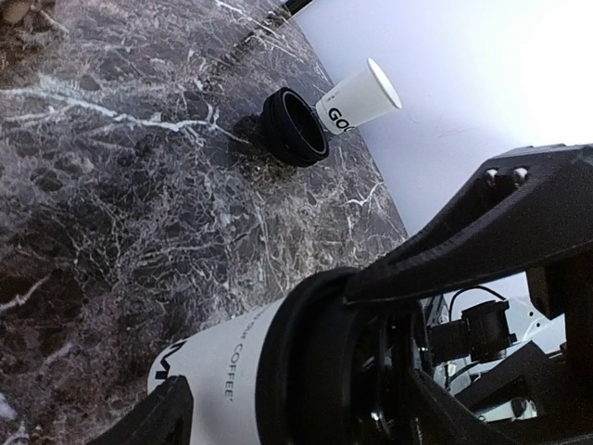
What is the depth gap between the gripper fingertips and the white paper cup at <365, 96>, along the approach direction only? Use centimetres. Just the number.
38.4
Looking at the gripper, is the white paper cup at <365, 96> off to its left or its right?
right
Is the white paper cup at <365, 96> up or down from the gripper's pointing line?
up
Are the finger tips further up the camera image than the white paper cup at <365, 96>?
no
